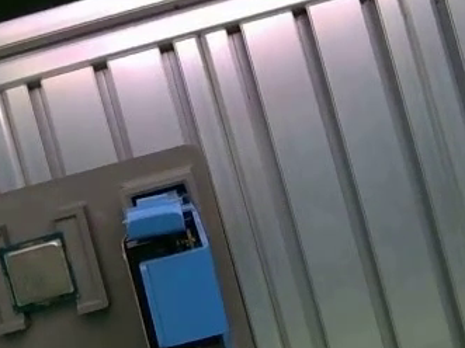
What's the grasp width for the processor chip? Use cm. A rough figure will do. 3 centimetres
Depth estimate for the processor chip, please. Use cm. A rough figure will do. 30 centimetres
